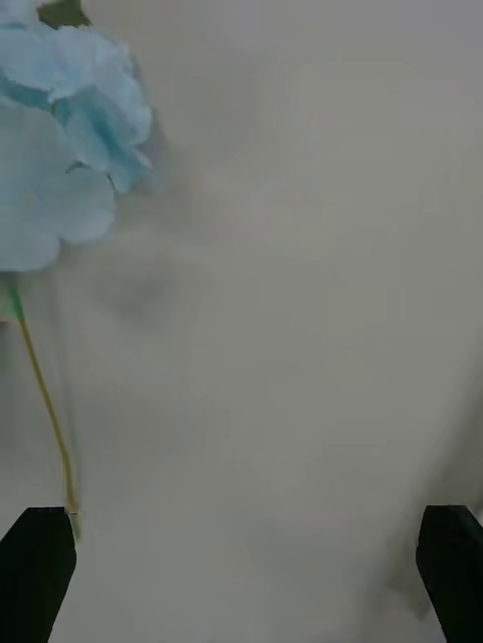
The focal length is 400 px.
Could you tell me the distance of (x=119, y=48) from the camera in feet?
0.702

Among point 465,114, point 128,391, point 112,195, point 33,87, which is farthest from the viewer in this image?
point 128,391

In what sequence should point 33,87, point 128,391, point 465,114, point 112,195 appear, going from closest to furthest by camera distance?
point 33,87 < point 112,195 < point 465,114 < point 128,391

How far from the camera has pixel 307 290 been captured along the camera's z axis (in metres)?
0.225

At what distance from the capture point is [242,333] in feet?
0.766

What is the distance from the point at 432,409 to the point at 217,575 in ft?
0.580

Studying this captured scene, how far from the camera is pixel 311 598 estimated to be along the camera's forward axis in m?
0.258

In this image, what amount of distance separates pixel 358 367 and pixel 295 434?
56 mm

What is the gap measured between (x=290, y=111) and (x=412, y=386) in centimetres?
16.8

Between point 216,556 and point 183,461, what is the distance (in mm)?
70

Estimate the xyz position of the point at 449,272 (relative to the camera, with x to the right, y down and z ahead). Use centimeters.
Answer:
(11.7, -2.8, 21.5)

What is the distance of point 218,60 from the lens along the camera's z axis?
0.690 feet

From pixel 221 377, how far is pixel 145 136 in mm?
145

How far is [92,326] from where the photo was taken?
0.798ft

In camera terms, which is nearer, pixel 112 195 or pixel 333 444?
pixel 112 195

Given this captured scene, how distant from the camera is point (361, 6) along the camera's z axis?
199 millimetres

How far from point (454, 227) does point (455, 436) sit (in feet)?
0.394

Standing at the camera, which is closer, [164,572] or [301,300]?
[301,300]

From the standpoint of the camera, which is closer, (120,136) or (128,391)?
(120,136)

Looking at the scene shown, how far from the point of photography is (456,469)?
233 millimetres

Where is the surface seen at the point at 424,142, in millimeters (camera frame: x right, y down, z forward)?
(99, -95, 206)

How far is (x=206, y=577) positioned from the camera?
0.264m

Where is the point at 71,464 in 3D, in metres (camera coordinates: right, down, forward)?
(-0.109, 0.094, 0.261)
